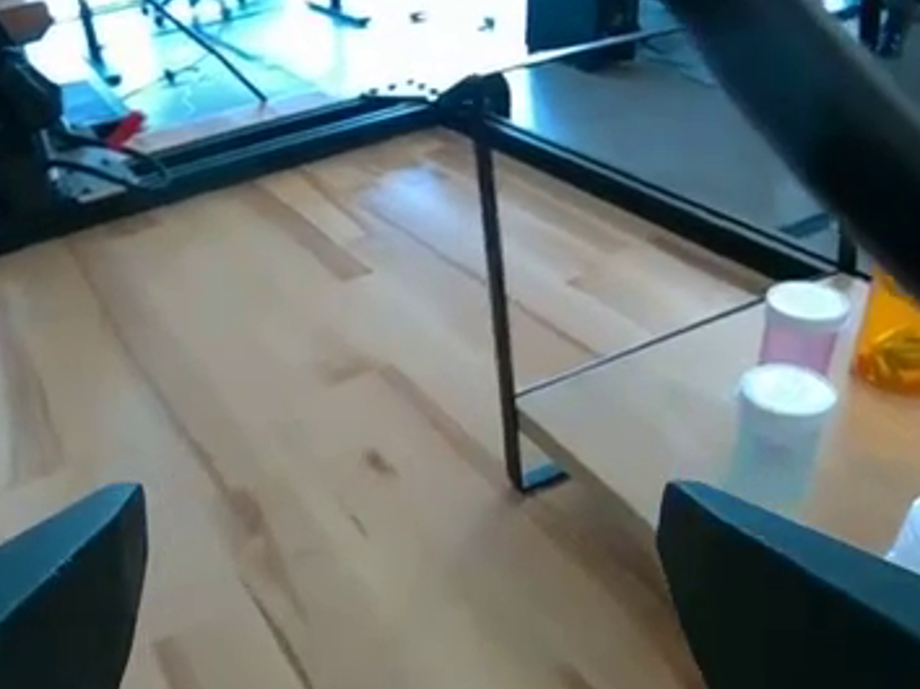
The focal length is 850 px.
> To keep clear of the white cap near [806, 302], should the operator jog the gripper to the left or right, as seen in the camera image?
left
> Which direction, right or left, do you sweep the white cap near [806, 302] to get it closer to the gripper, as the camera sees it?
left
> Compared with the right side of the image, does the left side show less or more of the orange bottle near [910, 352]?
less
